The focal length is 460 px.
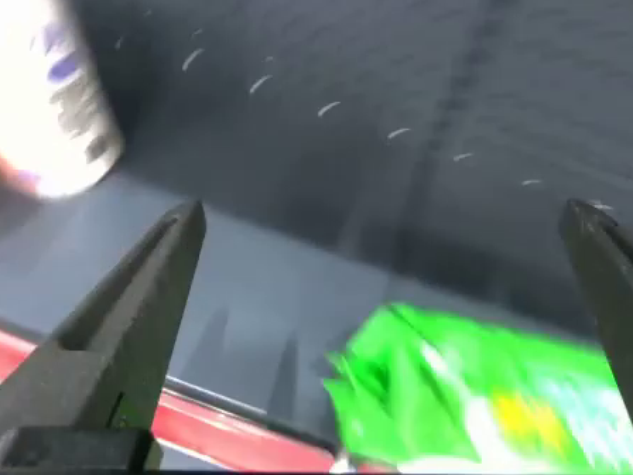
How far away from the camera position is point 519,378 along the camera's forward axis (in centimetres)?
22.1

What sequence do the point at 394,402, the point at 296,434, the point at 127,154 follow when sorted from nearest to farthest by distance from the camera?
the point at 394,402 < the point at 296,434 < the point at 127,154

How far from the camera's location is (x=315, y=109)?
17.15 inches

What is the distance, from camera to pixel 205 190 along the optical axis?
1.277 feet

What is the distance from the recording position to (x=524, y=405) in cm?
21.4

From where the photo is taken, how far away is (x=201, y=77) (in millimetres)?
446

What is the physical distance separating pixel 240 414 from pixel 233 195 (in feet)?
0.579

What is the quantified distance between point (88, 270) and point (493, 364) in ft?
0.895

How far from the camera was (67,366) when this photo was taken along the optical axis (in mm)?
77

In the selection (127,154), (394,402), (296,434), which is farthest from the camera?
(127,154)

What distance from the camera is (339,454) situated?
11.40 inches

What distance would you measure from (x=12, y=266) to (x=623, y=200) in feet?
1.688

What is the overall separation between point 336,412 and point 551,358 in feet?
0.440

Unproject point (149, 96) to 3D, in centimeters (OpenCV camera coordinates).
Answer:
(-15.4, -13.1, 43.6)

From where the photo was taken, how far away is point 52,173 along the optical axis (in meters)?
0.354

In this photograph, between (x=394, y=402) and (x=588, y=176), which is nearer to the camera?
(x=394, y=402)

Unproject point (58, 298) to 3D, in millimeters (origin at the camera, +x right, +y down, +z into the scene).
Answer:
(-171, 41, 319)

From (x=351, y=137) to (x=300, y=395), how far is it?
239 millimetres

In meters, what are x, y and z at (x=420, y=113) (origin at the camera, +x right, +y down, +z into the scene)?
(0.093, -0.110, 0.403)

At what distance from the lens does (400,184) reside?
1.331 ft

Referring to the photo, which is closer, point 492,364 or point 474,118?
point 492,364

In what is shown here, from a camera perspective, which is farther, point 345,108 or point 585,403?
point 345,108
